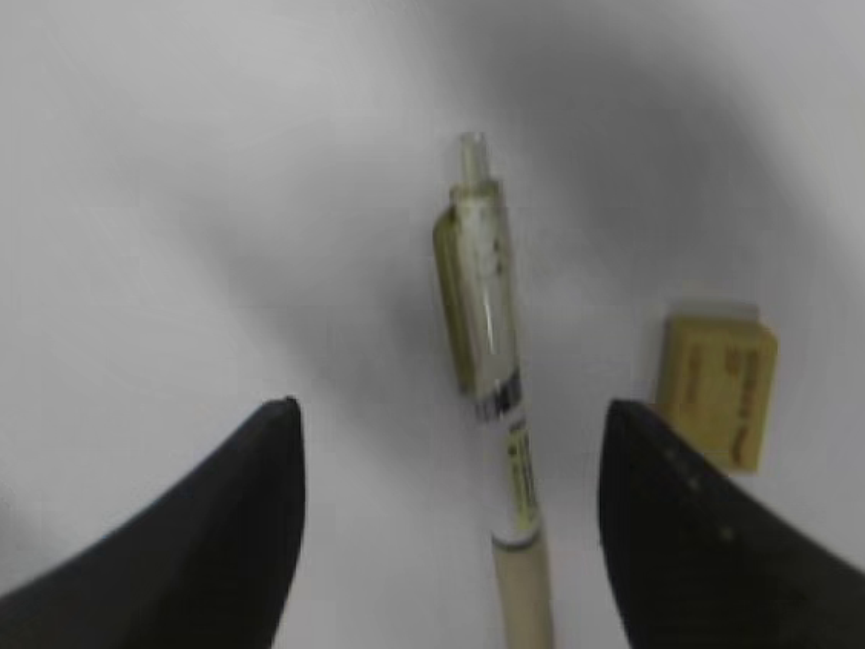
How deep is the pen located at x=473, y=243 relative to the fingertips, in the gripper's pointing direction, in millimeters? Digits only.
55
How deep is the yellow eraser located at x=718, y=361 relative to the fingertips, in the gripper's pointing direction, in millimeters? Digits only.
52
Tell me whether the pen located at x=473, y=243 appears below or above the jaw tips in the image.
Above.
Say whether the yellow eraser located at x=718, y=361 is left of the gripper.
No.
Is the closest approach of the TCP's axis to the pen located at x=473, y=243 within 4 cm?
Yes.
